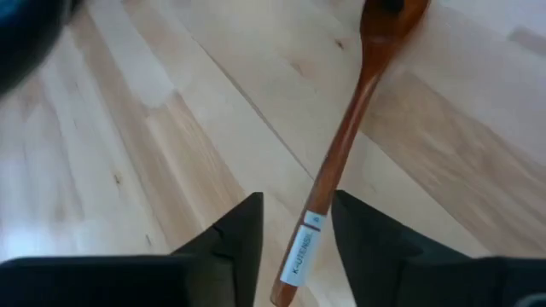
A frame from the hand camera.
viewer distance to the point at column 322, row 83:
19 cm
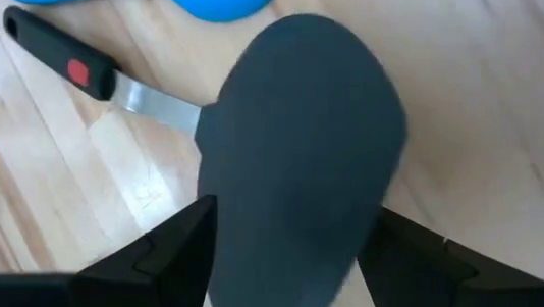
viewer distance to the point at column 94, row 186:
24 cm
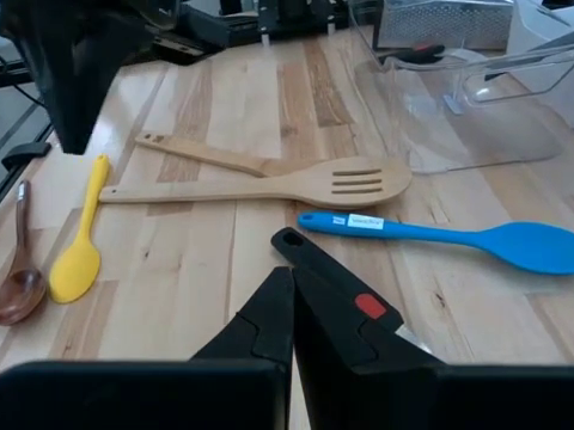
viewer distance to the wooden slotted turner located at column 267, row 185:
36 cm
